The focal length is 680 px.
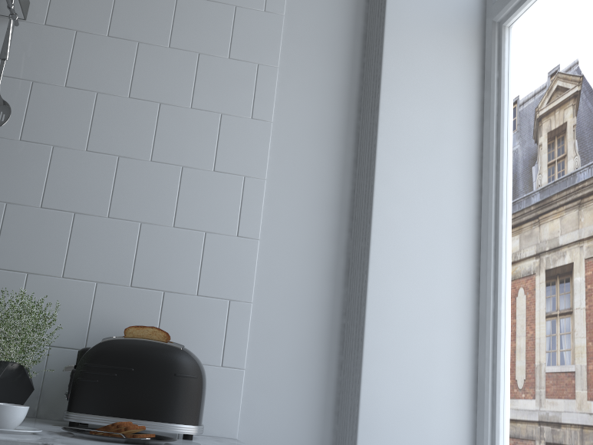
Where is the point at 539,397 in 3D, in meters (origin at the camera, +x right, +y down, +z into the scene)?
(0.53, 0.38, 1.53)

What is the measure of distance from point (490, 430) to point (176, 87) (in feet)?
3.87

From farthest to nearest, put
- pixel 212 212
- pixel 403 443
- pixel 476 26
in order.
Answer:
pixel 476 26, pixel 212 212, pixel 403 443

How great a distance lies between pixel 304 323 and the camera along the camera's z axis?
1757mm

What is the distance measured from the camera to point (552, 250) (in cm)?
156

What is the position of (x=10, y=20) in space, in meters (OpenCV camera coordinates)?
(-0.72, -0.51, 1.67)

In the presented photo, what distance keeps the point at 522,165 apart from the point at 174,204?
890 mm

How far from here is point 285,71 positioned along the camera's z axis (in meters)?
1.91

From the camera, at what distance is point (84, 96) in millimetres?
1765

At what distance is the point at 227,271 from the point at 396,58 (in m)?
0.76

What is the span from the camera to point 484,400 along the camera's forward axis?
5.52ft

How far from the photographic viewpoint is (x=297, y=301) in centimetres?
177

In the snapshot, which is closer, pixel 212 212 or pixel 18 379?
pixel 18 379

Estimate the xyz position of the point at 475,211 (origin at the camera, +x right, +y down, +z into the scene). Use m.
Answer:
(0.48, -0.03, 1.84)

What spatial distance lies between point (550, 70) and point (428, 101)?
0.33 meters

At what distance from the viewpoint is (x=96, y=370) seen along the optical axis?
141 cm

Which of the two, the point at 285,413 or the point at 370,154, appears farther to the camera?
the point at 370,154

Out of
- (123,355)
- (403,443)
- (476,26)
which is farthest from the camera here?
(476,26)

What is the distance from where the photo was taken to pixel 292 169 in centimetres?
185

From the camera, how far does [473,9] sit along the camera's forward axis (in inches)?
78.5

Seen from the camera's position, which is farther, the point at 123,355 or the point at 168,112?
the point at 168,112

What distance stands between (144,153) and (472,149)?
885 millimetres

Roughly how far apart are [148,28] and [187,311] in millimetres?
787
